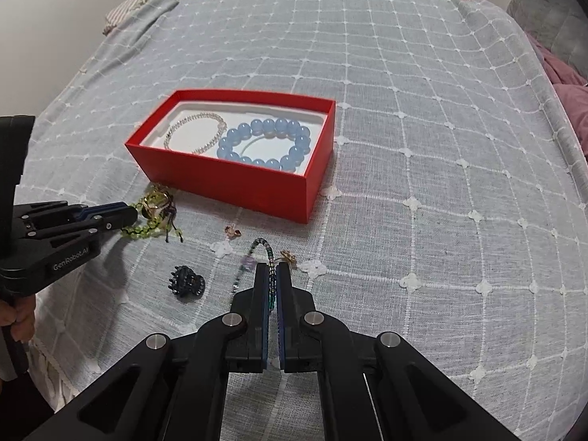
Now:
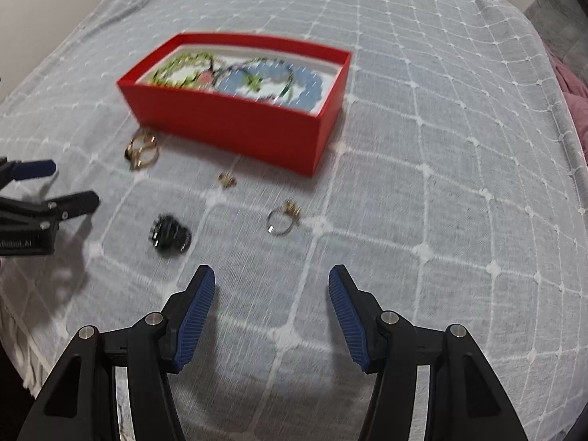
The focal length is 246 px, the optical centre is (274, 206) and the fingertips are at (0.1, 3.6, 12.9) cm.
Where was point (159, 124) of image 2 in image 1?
[168, 181]
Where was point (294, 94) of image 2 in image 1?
[285, 149]
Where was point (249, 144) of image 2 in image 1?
[249, 199]
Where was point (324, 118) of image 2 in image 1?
[311, 175]
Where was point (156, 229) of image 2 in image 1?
[174, 277]
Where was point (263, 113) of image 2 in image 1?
[259, 174]
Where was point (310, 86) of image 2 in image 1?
[298, 140]
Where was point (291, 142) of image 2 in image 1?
[284, 197]
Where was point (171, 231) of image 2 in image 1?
[187, 279]
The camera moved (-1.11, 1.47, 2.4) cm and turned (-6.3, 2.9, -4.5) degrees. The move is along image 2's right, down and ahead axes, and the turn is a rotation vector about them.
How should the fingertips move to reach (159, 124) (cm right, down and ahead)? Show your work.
In image 1: (168, 181)
Lens distortion: too large to triangulate
Estimated depth ≈ 19.4 cm
Right of the camera ≈ -10.2 cm
Down from the camera ≈ -7.3 cm
From the fingertips = (right, down, depth) − fingertips = (-10.2, -7.3, 19.4) − (0.1, 3.6, 12.9) = (-10.3, -10.9, 6.5) cm
Would the fingertips close on that exact spot? no
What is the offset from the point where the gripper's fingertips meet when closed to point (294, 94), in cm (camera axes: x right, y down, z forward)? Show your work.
In image 1: (285, 149)
Lens distortion: too large to triangulate
Estimated depth ≈ 16.2 cm
Right of the camera ≈ 1.5 cm
Down from the camera ≈ -8.0 cm
From the fingertips = (right, down, depth) − fingertips = (1.5, -8.0, 16.2) − (0.1, 3.6, 12.9) = (1.4, -11.6, 3.3) cm
Would the fingertips close on that exact spot? no
